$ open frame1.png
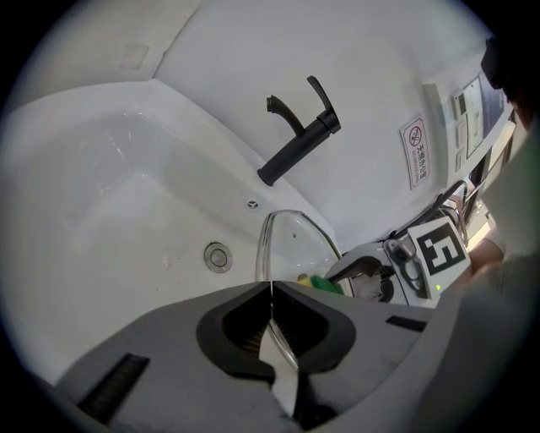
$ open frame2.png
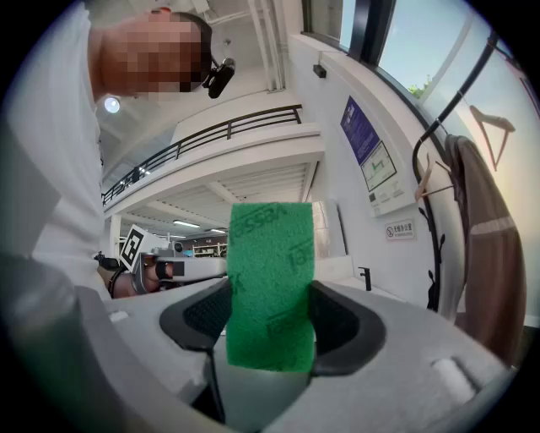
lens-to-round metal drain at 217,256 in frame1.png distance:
22.8 centimeters.
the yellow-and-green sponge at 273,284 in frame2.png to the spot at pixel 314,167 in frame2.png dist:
239.6 centimeters.
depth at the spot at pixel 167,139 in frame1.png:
14.9 centimeters.
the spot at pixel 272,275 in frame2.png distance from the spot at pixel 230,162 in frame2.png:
204.1 centimeters.
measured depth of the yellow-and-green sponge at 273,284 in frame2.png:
8.7 centimeters.
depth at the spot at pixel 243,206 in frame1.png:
23.9 centimeters.
